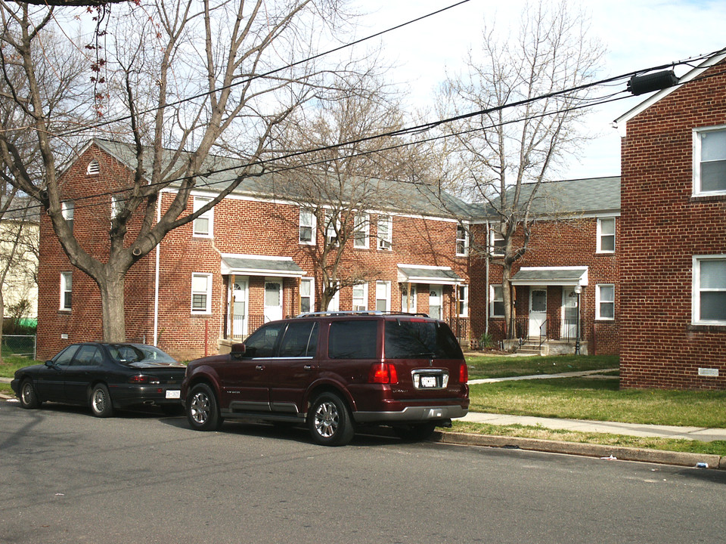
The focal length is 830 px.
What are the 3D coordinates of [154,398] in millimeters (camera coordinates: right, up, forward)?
(-3930, -2389, 15737)

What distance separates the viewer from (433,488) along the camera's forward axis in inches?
350

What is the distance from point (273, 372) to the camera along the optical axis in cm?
1284

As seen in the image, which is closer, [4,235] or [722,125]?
[722,125]

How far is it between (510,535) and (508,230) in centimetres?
2946

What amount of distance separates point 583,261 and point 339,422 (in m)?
24.8

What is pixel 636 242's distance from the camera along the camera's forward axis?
19071mm

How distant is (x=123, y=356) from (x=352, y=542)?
11.2m

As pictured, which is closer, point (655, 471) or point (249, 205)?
point (655, 471)

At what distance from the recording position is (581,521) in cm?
736

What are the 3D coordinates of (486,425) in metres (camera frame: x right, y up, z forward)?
(2.00, -2.48, 13.53)

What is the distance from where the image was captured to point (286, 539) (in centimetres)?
675

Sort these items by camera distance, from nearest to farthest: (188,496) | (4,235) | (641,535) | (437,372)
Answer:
(641,535), (188,496), (437,372), (4,235)

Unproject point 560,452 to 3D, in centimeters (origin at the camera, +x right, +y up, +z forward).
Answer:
(278, -256, 1178)

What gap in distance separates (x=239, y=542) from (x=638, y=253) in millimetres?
14555

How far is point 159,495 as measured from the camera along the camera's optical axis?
27.9 feet

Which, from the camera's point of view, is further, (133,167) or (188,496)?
(133,167)

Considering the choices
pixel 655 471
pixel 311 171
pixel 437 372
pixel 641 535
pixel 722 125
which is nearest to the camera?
pixel 641 535

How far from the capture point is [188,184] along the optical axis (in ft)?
69.7

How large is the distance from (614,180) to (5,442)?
30250 millimetres

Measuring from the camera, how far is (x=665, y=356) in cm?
1857

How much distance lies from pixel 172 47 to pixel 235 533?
15925 mm

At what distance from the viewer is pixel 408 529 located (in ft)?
23.2
